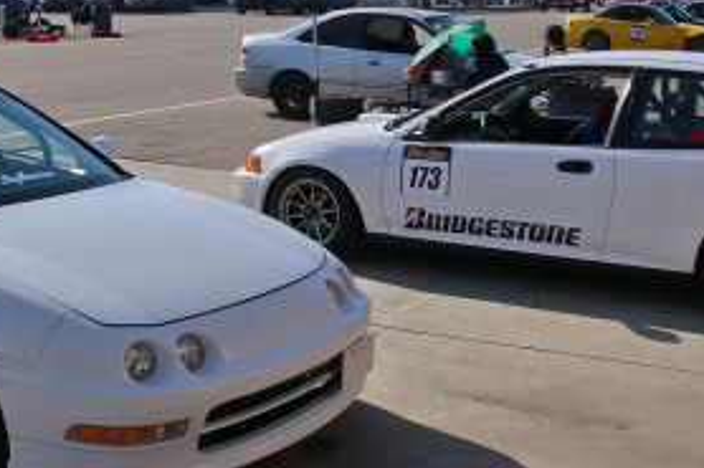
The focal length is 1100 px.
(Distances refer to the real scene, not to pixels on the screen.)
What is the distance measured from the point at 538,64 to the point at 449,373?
2256 mm

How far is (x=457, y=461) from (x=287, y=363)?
0.98 meters

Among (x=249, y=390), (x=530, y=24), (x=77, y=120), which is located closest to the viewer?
(x=249, y=390)

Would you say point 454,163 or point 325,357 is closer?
point 325,357

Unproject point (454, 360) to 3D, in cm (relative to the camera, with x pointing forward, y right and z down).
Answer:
(563, 50, 62)

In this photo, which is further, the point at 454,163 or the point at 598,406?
the point at 454,163

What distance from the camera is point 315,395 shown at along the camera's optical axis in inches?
162

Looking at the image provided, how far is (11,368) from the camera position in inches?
140

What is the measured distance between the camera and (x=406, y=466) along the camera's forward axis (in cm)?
440

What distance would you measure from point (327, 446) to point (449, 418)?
621mm

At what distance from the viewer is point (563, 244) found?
6691 mm

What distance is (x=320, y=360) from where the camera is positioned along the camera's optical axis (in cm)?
403

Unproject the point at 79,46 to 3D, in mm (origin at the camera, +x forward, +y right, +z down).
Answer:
(29019, -7343, -5055)

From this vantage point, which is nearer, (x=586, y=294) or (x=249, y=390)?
(x=249, y=390)

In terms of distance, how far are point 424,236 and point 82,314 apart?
3737 millimetres

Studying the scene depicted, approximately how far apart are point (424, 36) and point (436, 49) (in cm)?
374

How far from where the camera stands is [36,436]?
357cm

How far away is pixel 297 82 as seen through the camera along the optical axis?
49.2 feet

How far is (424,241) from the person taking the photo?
7.04 m

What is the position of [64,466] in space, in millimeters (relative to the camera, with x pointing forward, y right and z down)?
(3572, -933, 752)

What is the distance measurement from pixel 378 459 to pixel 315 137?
330 cm

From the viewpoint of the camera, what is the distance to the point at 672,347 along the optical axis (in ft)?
19.5

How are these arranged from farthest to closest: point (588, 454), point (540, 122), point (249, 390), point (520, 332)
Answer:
point (540, 122) → point (520, 332) → point (588, 454) → point (249, 390)
